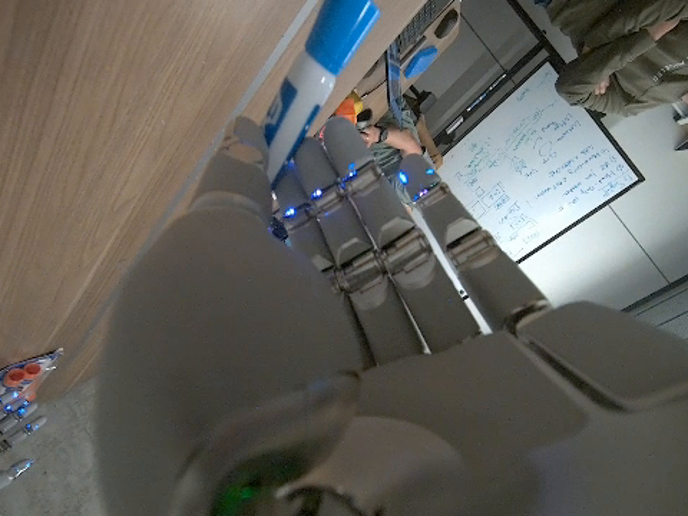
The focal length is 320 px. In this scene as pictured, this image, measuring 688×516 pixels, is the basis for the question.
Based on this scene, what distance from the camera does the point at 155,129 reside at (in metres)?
0.38

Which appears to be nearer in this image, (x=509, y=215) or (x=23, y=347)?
(x=23, y=347)

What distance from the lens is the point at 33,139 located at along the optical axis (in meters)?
0.28

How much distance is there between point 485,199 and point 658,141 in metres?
0.95

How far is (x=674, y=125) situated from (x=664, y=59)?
1014 mm

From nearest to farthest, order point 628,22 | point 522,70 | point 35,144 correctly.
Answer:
point 35,144 → point 628,22 → point 522,70

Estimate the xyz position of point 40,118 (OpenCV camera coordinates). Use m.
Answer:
(-0.271, -0.114, 0.277)

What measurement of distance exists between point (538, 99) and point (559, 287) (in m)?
1.07

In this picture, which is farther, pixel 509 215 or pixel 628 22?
pixel 509 215

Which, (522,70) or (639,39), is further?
(522,70)

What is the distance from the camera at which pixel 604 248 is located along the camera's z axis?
6.711 feet

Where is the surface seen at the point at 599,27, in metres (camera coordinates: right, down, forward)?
(0.904, -0.746, 1.208)

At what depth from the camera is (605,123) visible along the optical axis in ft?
6.13

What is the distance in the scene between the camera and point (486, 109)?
2.01m

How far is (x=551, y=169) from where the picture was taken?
1.93 metres

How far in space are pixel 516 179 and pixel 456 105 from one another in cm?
58.3

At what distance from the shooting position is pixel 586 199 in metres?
1.90

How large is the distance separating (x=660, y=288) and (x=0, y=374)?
9.556 ft

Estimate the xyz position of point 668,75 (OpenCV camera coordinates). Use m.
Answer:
(1.155, -0.596, 1.220)

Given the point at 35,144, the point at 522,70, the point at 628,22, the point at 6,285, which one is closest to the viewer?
the point at 35,144

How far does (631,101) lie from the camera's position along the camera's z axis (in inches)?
49.87

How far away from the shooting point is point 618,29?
45.86 inches

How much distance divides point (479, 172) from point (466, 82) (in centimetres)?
53.4
